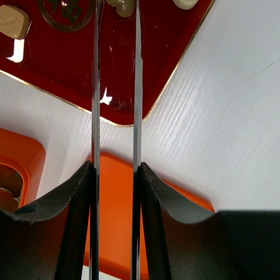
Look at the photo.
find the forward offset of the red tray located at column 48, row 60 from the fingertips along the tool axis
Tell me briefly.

Still 129 millimetres.

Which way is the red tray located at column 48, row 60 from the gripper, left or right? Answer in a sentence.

Pretty sure it's left.

